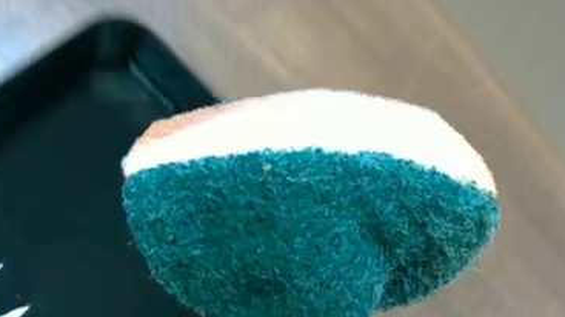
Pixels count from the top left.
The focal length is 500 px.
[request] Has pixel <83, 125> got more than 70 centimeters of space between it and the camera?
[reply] No.
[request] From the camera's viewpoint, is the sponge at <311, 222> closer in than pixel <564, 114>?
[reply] Yes.
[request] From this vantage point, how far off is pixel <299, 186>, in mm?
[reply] Around 64 millimeters.
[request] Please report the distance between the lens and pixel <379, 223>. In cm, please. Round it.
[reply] Pixel <379, 223> sits about 7 centimeters away.
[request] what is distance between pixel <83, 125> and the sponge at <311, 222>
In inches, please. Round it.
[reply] The distance is about 10 inches.
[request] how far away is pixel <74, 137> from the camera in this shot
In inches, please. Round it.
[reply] I'd say 12 inches.
